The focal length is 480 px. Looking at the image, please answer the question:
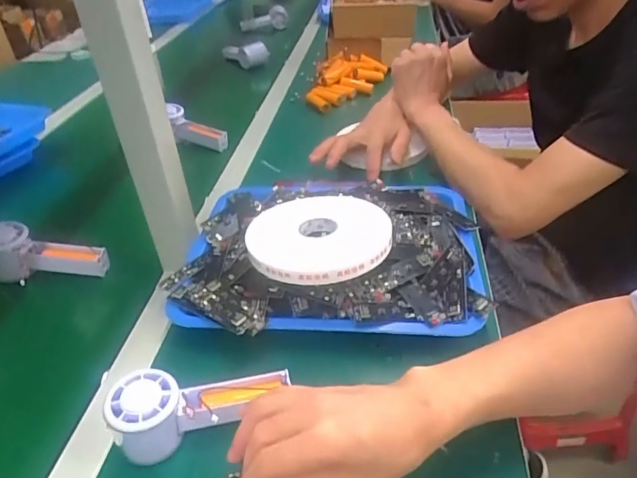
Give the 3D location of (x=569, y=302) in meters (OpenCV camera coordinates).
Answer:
(0.423, 0.107, 0.806)

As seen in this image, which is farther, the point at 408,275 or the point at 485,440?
the point at 408,275

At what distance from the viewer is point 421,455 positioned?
13.01 inches

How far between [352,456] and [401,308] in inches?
7.44

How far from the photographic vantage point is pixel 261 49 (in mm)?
1182

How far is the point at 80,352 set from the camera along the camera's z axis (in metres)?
0.83

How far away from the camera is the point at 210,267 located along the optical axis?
53.9cm

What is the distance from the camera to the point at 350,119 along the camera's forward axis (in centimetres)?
109.4

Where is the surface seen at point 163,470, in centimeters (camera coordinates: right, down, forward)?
(-12.9, 19.3, 39.8)

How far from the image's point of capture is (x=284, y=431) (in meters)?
0.33

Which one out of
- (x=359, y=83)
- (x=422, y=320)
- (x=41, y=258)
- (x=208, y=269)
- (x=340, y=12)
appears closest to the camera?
(x=422, y=320)

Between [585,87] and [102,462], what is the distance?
2.525 ft

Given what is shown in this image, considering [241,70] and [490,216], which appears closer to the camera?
[490,216]

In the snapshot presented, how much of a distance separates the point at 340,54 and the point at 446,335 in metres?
0.83

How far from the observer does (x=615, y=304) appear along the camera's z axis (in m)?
0.40

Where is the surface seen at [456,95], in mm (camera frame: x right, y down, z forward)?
(482, -503, 1676)

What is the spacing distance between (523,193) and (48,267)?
1.997ft

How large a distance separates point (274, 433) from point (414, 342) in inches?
7.23

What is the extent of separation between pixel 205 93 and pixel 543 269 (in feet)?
3.50

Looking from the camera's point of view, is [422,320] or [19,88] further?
[19,88]

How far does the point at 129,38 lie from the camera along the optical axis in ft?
1.40

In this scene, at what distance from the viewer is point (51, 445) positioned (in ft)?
2.62

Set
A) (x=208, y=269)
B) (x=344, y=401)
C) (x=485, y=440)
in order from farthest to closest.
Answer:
(x=208, y=269)
(x=485, y=440)
(x=344, y=401)
